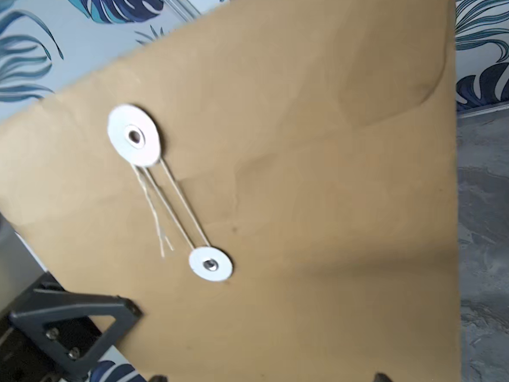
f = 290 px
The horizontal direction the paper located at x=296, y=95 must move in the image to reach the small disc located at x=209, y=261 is left.
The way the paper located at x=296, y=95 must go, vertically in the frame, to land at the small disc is down.
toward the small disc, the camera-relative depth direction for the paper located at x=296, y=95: farther
